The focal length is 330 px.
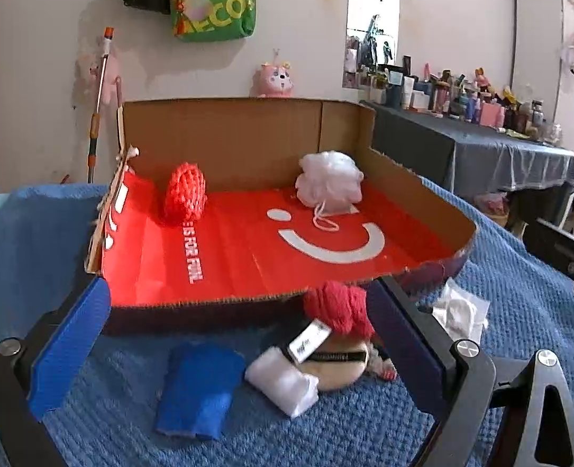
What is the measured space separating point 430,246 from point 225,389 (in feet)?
0.907

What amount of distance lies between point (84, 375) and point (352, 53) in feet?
4.997

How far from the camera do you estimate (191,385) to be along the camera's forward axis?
0.628 feet

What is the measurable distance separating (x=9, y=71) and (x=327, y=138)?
1.415 metres

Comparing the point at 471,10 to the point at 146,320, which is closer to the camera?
the point at 146,320

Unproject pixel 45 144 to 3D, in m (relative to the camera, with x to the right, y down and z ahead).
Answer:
(-1.061, -0.365, 1.121)

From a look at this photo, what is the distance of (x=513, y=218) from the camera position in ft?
5.161

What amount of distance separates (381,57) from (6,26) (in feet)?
5.768

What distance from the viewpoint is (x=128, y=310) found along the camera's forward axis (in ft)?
0.671

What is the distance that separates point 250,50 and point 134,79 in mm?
501

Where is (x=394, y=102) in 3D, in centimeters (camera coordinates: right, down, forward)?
(50.2, -56.3, 132.9)

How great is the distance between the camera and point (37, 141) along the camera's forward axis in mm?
1100

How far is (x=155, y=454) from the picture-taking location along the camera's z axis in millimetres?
150

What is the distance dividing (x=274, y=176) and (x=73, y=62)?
1149 mm

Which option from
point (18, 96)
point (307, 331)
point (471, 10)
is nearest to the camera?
point (307, 331)

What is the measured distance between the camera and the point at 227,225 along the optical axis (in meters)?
0.384

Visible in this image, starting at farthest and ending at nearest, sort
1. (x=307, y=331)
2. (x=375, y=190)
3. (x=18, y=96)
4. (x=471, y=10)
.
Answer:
(x=471, y=10) → (x=18, y=96) → (x=375, y=190) → (x=307, y=331)

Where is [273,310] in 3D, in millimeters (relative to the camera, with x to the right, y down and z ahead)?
(-9, 59, 247)

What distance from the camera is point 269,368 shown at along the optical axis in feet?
0.682

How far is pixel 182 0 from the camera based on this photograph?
0.886 meters

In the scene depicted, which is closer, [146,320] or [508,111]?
[146,320]

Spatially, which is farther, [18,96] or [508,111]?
[508,111]

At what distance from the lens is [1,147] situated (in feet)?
3.440
